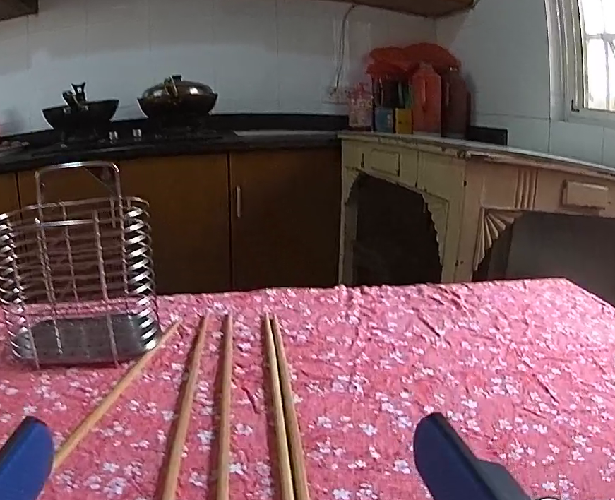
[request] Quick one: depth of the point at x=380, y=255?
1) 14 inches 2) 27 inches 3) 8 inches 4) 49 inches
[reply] 4) 49 inches
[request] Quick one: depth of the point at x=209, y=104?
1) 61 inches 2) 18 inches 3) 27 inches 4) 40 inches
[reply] 1) 61 inches
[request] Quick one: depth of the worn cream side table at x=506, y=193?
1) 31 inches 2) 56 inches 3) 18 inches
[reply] 1) 31 inches
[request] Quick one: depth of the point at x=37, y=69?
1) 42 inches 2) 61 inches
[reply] 2) 61 inches
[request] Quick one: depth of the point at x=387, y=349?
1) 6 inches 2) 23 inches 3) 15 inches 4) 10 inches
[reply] 3) 15 inches
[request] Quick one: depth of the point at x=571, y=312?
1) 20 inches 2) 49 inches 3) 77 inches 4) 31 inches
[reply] 1) 20 inches
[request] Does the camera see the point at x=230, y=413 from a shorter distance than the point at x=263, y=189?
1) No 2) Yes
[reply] 2) Yes
